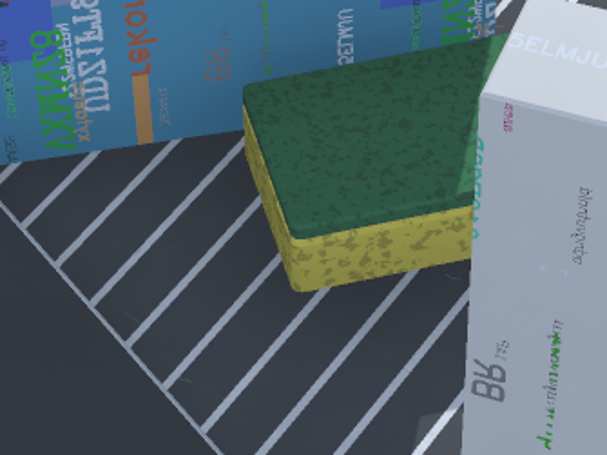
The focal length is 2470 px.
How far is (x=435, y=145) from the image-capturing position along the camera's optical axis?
73.3 cm

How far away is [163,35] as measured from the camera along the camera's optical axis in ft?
2.45

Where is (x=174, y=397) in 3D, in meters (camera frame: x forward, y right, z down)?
(0.707, -0.037, 0.049)

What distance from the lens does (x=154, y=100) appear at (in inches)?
30.11

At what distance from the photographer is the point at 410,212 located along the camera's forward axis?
719 millimetres

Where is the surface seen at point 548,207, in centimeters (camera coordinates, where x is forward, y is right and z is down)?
(54.4, 5.3, -0.4)

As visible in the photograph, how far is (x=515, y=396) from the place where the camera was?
1.945ft

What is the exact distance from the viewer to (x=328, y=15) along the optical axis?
0.75 m

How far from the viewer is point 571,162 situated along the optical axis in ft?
1.74

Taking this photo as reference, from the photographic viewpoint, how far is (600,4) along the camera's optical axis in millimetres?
820

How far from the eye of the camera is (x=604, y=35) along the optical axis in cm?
53.9
